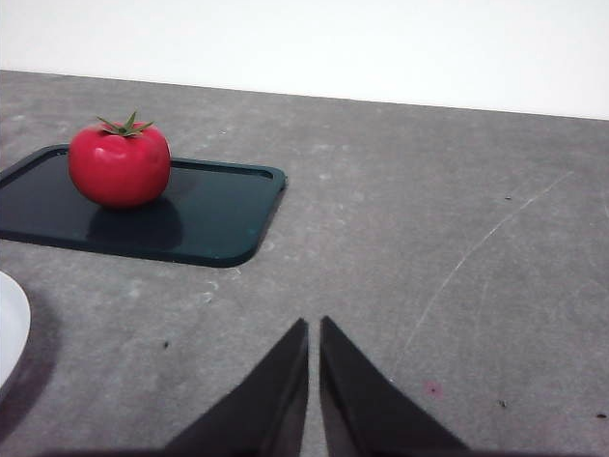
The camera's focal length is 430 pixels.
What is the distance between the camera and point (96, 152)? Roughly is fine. About 34 cm
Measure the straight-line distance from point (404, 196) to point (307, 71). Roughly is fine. About 34 cm
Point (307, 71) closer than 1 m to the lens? Yep
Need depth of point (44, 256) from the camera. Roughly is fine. About 33 cm
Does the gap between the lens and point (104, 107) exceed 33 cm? Yep
